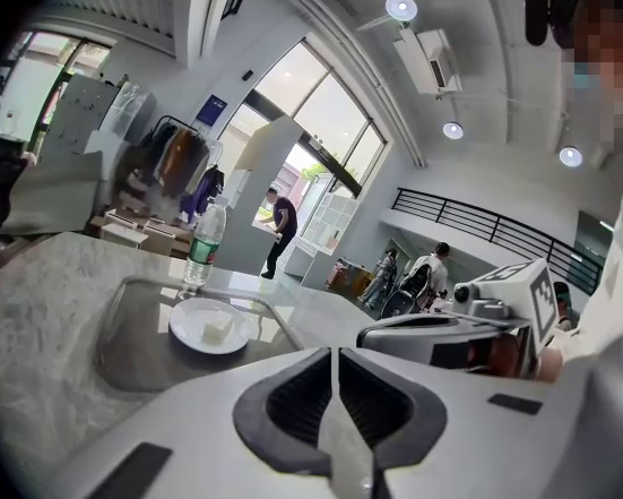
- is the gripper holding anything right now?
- yes, it's holding something flat and pale that looks like a knife or spatula blade.
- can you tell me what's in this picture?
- a gripper's view of a table with a tray, a white plate and a plastic bottle, in a bright room with a clothes rack and a few people in the background.
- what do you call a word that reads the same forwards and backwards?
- a palindrome
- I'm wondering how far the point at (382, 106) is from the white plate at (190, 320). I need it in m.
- 5.48 m.
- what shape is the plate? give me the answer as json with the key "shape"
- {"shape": "round"}
